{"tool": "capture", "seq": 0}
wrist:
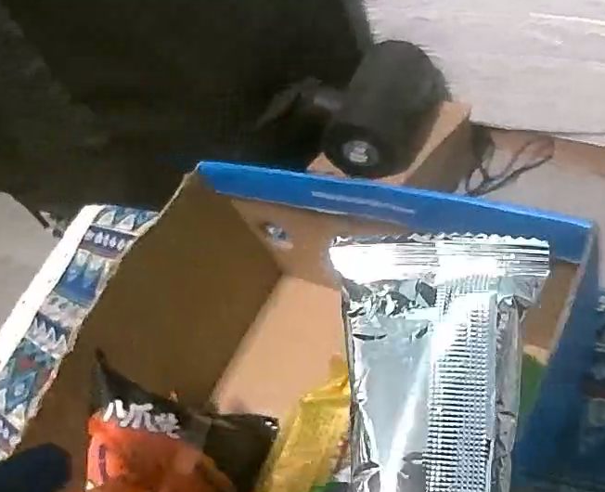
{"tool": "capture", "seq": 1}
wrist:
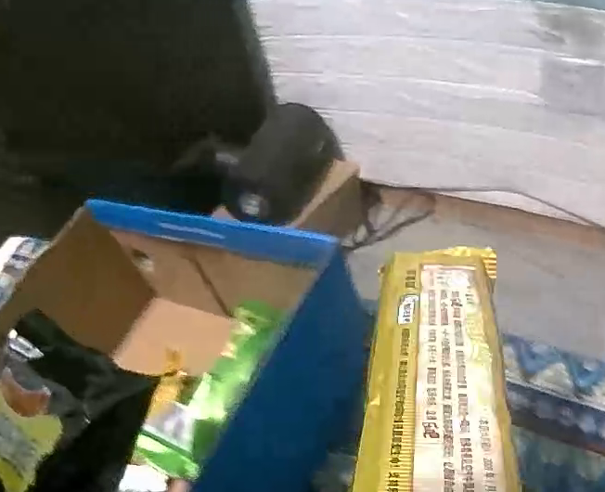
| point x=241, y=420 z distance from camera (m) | 0.255 |
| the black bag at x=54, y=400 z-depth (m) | 0.170 |
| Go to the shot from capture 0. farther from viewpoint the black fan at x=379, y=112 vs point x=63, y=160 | black fan at x=379, y=112 |
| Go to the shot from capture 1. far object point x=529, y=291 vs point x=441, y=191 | point x=441, y=191 |
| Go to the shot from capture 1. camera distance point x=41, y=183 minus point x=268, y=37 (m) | -0.245 |
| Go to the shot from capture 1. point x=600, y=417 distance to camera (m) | 0.294 |
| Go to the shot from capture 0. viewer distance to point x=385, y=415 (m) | 0.104 |
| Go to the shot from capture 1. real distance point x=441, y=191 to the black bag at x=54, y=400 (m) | 0.926 |
